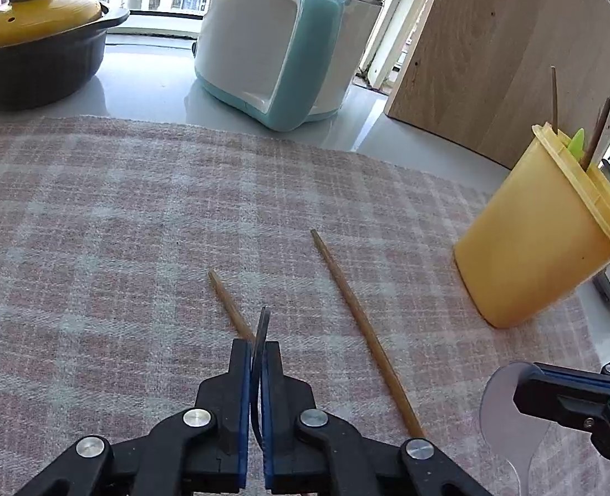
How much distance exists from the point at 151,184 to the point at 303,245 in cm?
11.2

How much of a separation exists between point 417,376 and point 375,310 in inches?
2.05

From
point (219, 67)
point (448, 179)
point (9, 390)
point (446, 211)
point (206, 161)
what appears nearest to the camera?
point (9, 390)

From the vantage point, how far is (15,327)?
0.127 metres

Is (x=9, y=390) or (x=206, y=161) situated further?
(x=206, y=161)

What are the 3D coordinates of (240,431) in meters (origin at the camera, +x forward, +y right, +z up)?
(0.072, -0.014, -0.044)

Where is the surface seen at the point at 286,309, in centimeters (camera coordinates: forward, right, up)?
(19.6, -1.0, -3.5)

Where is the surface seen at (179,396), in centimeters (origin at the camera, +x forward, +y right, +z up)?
(14.5, -5.8, -7.2)

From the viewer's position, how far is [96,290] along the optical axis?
15.9 centimetres

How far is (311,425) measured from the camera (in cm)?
7.4

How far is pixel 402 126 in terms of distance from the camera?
16.73 inches

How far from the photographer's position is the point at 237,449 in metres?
0.068

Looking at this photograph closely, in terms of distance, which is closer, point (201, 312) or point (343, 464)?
point (343, 464)

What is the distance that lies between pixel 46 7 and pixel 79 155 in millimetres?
158

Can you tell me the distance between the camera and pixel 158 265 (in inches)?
7.16

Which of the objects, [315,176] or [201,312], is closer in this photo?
[201,312]

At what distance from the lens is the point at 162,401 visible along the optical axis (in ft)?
0.460

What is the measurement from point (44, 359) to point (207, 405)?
112 mm

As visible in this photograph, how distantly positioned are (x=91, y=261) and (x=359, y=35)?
0.285 metres

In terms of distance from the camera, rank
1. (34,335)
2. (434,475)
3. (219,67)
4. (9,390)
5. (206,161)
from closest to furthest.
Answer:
(434,475)
(9,390)
(34,335)
(206,161)
(219,67)

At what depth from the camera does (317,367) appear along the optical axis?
0.594 ft

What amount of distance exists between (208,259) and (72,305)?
84mm

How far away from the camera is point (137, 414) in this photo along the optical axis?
0.132 m
